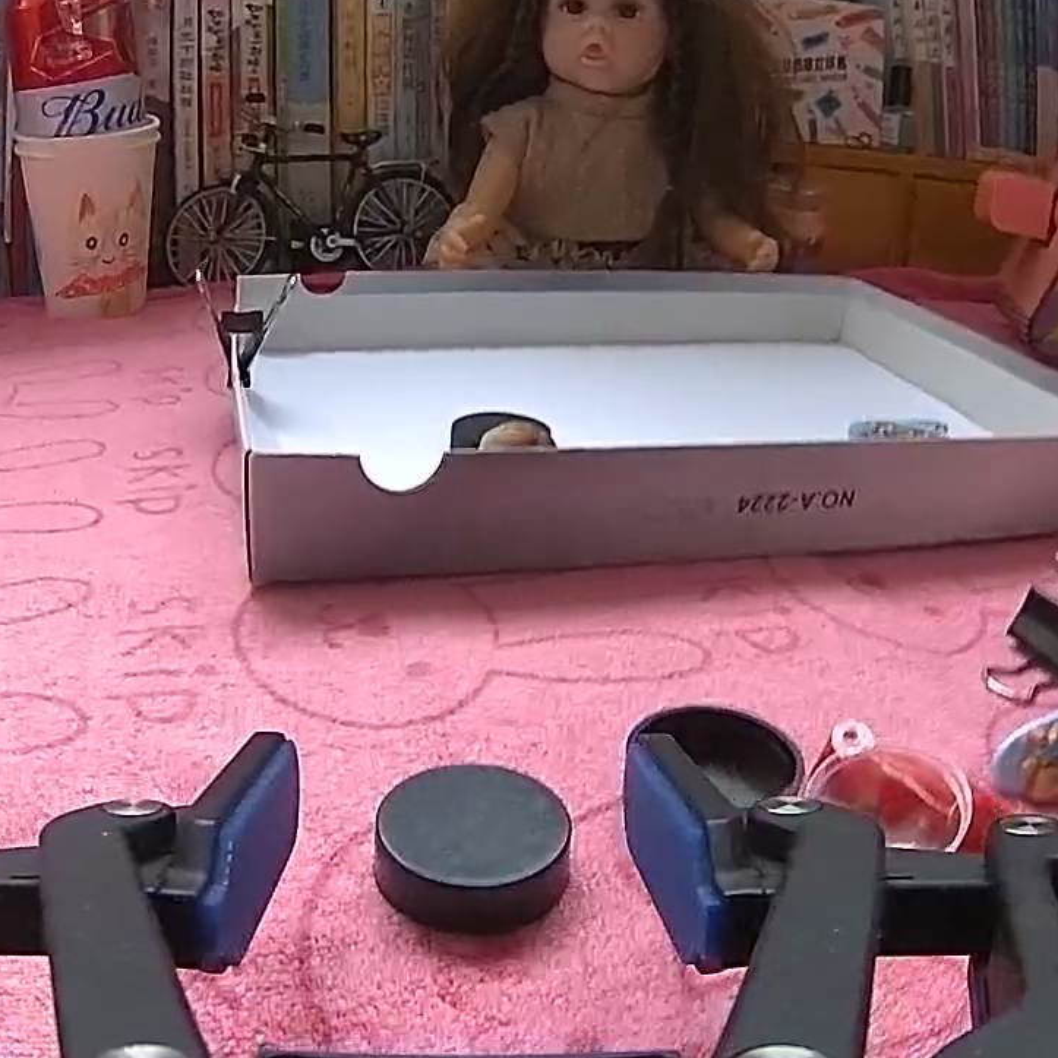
If a hook dragged the paper cup @ (89, 189) horizontally until it reached the nearer side edge of the picture, would it move right or left? -> Left
If the paper cup @ (89, 189) is dragged toward the black cap @ (471, 842), which side of the paper cup @ (89, 189) trails, right or left? -> Left
Rejecting the object shown lower in the frame, which of the paper cup @ (89, 189) or the black cap @ (471, 842) would be chosen? -> The paper cup
